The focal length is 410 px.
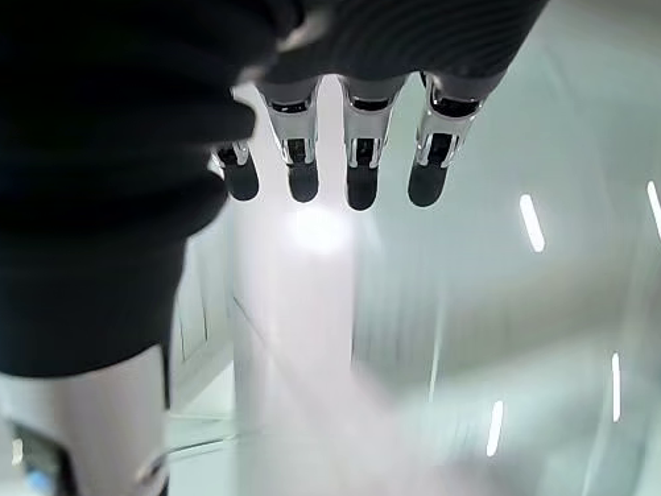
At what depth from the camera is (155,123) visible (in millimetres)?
53

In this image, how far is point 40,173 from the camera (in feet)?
0.16

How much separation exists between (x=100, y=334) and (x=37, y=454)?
0.090 feet

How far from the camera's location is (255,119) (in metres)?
0.07

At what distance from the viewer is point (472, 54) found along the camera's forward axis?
0.08 m

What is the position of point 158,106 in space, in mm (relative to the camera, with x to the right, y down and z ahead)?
(-20, -17, 52)

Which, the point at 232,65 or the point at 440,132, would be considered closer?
the point at 232,65

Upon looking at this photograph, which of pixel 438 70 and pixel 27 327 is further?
pixel 438 70

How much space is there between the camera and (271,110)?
14.6cm

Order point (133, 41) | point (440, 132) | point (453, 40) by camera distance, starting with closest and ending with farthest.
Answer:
point (133, 41)
point (453, 40)
point (440, 132)

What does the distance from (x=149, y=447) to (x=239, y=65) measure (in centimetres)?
6.6

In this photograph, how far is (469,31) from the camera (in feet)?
0.24

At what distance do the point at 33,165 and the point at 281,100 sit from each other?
97 mm

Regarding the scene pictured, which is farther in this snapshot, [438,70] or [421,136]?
[421,136]

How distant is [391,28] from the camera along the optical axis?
7.2cm

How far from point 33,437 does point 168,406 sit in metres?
0.03

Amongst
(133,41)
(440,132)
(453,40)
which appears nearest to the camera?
(133,41)

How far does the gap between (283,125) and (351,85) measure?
0.132 ft

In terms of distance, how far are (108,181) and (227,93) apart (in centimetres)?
2.2

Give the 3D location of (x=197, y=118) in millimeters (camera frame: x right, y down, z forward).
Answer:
(-18, -17, 58)

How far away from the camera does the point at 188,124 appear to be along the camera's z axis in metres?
0.06

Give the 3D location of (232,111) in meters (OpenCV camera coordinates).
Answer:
(-0.015, -0.020, 0.065)

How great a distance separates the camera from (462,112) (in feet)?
0.44
